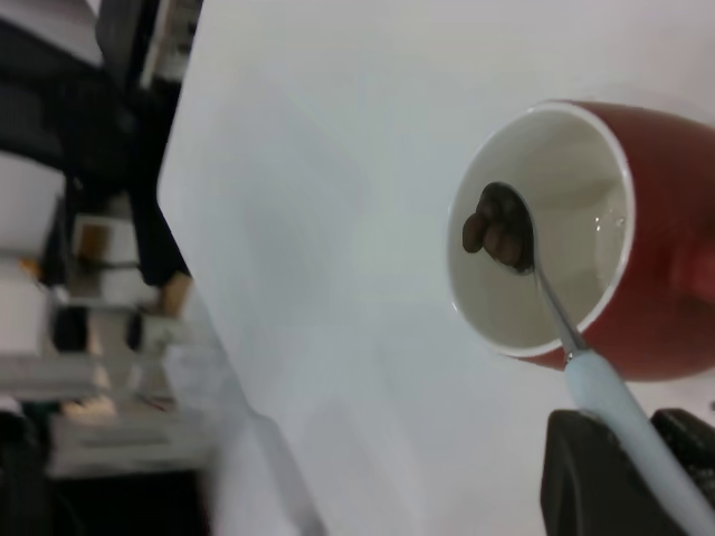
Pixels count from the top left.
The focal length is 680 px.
In camera coordinates, point (x=29, y=256) has a depth of three hundred twenty-two centimetres.
The straight-line distance between point (x=511, y=211) and point (x=703, y=233) is six centimetres.
Point (x=278, y=386) has a depth from the camera of fifty-four centimetres.
The distance from the camera to point (x=354, y=147) is forty-seven centimetres.
Measured from the camera, the farther of point (x=93, y=279) and point (x=511, y=211) is point (x=93, y=279).
Comparing point (x=703, y=233) and point (x=421, y=74), the more distant object is point (x=421, y=74).
